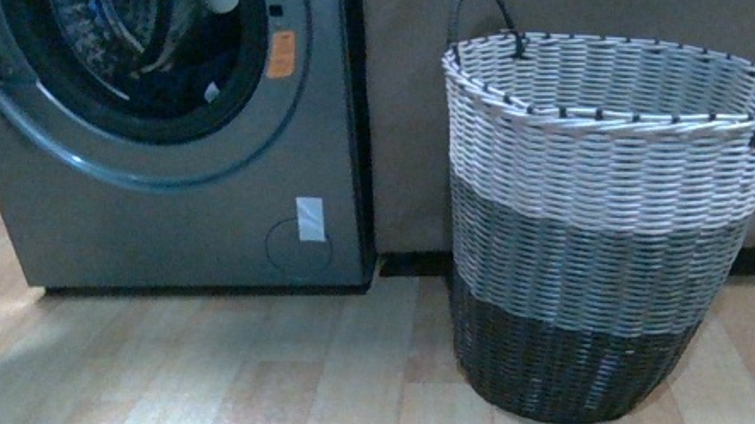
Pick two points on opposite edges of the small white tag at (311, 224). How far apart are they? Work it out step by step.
Actual span ≈ 7.0 cm
Edges: (310, 199), (313, 241)
Span in the image = √((313 − 310)² + (241 − 199)²) = 42 px
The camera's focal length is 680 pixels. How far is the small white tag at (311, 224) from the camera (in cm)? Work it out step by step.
Distance = focal length × actual span / span in the image = 680 × 7.0 / 42 = 113.3 cm
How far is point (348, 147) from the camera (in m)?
1.010
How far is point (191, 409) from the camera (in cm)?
93.2
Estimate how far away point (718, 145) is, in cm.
68.3
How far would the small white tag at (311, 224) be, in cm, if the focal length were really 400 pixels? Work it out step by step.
Distance = focal length × actual span / span in the image = 400 × 7.0 / 42 = 66.7 cm
